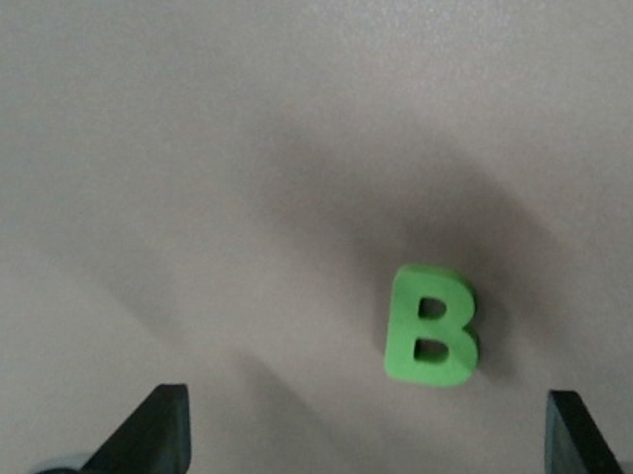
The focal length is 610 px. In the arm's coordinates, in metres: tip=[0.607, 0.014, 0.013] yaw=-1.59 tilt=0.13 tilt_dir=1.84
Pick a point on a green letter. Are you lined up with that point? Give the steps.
Green letter: pixel (430, 351)
Spot straight below the gripper: (378, 393)
Offset right in the picture: about 0.016 m
Offset up in the picture: about 0.014 m
Picture right, in the arm's axes = (cos(yaw), sin(yaw)) = (cos(-1.59), sin(-1.59)) = (-0.019, -1.000)
Picture up, in the arm's axes = (-sin(yaw), cos(yaw)) = (1.000, -0.019)
Move = offset right * picture right + offset up * picture up = 0.016 * (-0.019, -1.000) + 0.014 * (1.000, -0.019) = (0.014, -0.016) m
New position = tip + move = (0.607, 0.014) + (0.014, -0.016) = (0.621, -0.002) m
Distance to move = sqrt(0.014^2 + (-0.016)^2) = 0.021 m
Lined up (within 0.02 m)? 0.021 >= 0.02, so no
